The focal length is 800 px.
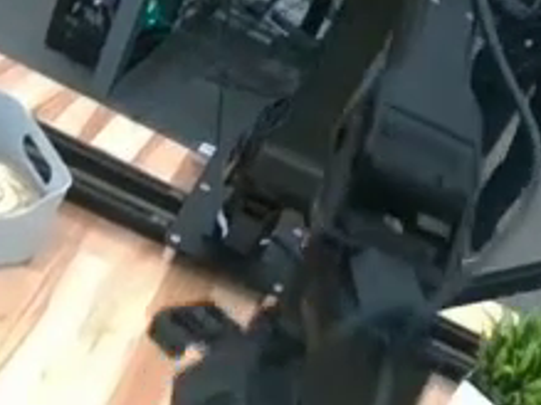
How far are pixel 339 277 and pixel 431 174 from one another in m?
0.070

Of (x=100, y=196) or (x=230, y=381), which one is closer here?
(x=230, y=381)

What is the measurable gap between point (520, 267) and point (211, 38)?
2.385 m

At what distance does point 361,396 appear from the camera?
1.194 feet

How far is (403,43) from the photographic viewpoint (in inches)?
17.07

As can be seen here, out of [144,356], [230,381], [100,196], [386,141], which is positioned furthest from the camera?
[100,196]

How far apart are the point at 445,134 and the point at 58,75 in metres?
2.415

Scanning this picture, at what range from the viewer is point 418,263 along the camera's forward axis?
0.395 meters

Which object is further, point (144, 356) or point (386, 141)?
point (144, 356)

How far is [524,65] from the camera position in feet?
6.773

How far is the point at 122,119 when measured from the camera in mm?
953

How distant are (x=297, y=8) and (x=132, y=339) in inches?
111.32

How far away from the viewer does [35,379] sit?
24.05 inches

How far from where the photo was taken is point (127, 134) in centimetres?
93.0

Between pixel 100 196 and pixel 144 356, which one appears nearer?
pixel 144 356

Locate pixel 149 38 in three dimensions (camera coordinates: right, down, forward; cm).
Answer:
(-35.5, -49.7, 261.5)

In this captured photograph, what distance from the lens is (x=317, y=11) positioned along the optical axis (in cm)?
337.1

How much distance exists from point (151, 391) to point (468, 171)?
34.5 centimetres

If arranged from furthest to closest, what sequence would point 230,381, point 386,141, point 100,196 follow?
point 100,196 → point 230,381 → point 386,141

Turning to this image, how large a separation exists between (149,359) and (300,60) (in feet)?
8.234

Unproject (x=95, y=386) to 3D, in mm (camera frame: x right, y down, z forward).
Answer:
(-130, 140, 623)

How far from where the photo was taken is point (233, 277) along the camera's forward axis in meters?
0.792

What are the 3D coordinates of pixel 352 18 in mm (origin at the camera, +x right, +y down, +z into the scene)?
(65, -140, 627)
